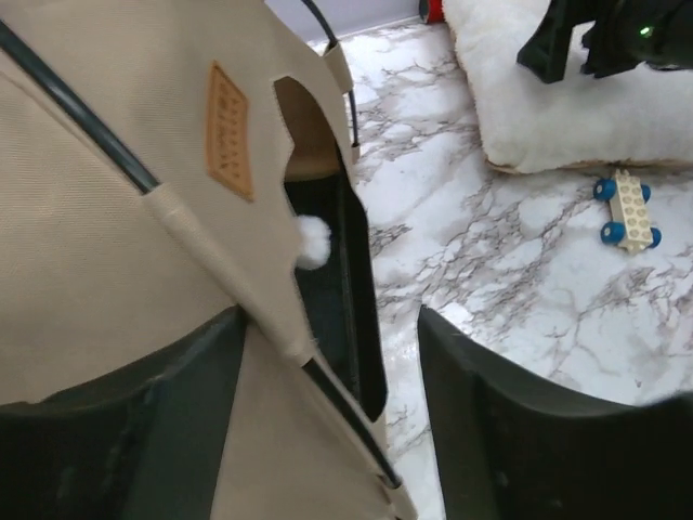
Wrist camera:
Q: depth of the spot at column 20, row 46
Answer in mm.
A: 119
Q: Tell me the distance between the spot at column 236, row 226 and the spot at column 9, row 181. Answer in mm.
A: 71
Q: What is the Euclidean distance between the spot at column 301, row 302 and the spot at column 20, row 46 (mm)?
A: 355
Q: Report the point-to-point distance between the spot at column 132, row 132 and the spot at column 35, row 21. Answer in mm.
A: 45
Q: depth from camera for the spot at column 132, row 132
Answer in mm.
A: 139
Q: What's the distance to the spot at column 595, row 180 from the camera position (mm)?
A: 567
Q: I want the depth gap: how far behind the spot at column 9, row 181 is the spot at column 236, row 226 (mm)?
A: 38
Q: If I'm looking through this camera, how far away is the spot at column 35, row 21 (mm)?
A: 135
